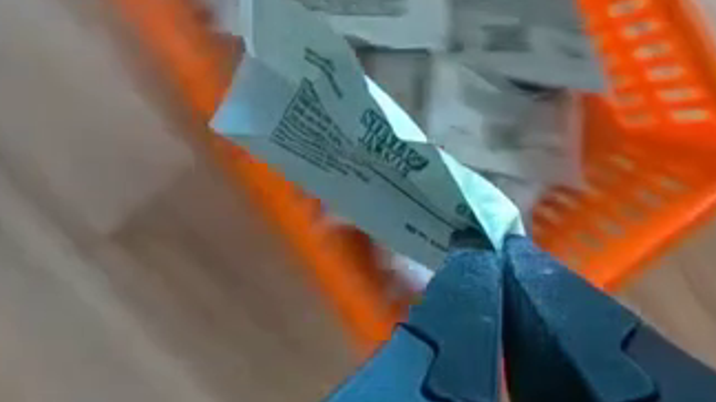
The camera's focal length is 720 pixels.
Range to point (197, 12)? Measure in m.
0.207

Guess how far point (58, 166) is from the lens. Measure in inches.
8.4

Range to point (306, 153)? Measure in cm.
12.0

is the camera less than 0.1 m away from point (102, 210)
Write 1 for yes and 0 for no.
0

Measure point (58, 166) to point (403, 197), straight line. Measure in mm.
132

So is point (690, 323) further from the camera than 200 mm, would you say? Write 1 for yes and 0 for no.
1

